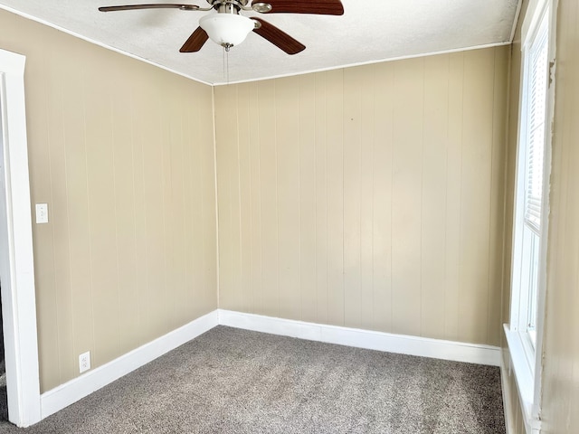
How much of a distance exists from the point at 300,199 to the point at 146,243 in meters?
1.33

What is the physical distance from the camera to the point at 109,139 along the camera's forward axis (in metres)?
2.63

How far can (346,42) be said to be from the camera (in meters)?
2.60

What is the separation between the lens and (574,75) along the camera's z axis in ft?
3.09

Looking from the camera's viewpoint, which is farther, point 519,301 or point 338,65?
point 338,65

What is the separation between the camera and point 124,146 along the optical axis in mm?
2742

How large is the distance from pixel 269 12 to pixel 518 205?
167 cm

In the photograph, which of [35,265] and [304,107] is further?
[304,107]

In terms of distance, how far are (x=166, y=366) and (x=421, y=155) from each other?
2.52 m

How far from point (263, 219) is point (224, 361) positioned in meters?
1.27

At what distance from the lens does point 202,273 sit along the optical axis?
3557mm

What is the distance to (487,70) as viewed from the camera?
2.71 metres

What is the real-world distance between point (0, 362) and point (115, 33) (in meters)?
2.53

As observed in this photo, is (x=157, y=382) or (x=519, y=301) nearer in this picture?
(x=519, y=301)

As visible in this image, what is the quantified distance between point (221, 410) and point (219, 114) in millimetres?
2550

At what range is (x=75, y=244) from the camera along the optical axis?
2.42 m

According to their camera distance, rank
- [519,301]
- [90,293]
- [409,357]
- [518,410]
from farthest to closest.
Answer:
[409,357]
[90,293]
[519,301]
[518,410]

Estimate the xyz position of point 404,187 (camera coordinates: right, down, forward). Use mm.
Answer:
(906, -231, 2977)

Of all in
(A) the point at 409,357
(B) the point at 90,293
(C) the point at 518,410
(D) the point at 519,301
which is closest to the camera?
(C) the point at 518,410

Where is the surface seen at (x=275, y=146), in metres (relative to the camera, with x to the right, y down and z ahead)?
(-0.13, -0.64, 3.41)

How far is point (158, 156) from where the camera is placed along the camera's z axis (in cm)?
304

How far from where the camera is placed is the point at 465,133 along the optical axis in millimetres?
2791

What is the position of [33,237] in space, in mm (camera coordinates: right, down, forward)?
(-1469, 117, 2178)
